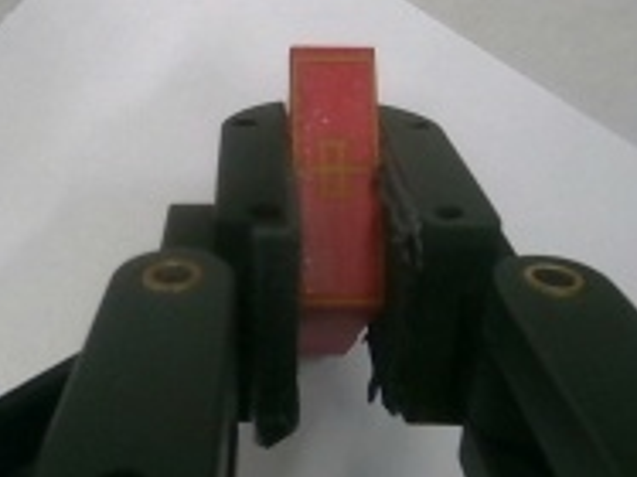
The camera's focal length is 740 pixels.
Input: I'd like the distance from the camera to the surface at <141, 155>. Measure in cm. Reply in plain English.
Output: Measured from the camera, the surface at <141, 155> is 12.9 centimeters away.
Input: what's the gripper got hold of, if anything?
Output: it's holding a red rectangular block with gold markings.
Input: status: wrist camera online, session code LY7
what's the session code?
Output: it's LY7
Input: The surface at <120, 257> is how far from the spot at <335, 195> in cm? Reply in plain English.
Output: Straight-line distance, the spot at <335, 195> to the surface at <120, 257>: 4.3 centimeters.
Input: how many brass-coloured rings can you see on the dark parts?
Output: there are two brass-coloured rings.
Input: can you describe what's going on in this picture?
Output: a dark gripper has a red block with thin gold lines and a gold symbol pinched between its jaws. below it is a plain white surface, with a greyish area showing at the top corners. the picture is a bit blurry.
